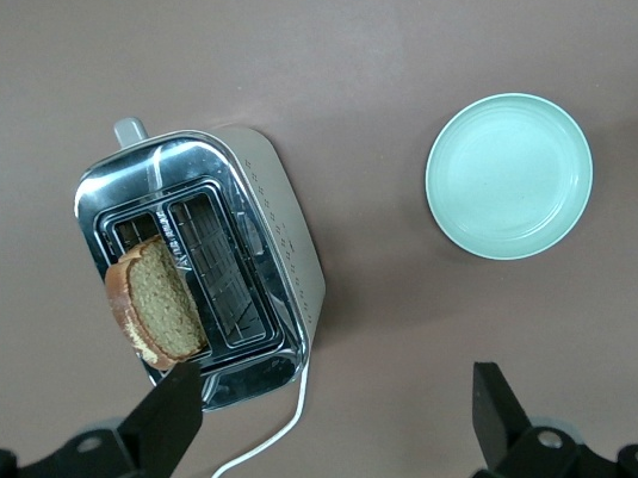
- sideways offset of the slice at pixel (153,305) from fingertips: 16.6 cm to the left.
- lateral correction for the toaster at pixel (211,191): Left.
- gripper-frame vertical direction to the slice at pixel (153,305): Down.
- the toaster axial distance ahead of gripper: 22.5 cm.
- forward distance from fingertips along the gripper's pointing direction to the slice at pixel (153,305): 21.1 cm.
